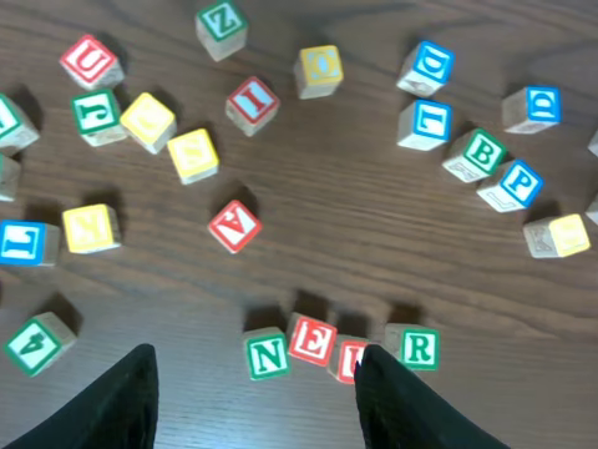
lateral correction for the blue-framed cube seen at 29,238:
left
forward gap from the jaw tips along the approach axis to the blue-framed cube seen at 29,238 (centimetres):
18
the pale-yellow-topped wooden cube seen at 147,119 from gripper fingertips (centimetres):
24
